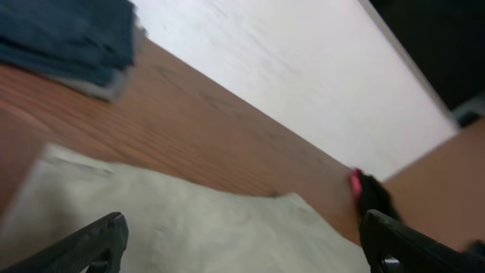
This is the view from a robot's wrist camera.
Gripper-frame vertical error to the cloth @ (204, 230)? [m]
0.158 meters down.
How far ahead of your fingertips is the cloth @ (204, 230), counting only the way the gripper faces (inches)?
5.7 inches.
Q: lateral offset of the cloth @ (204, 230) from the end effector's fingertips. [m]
0.047 meters left.
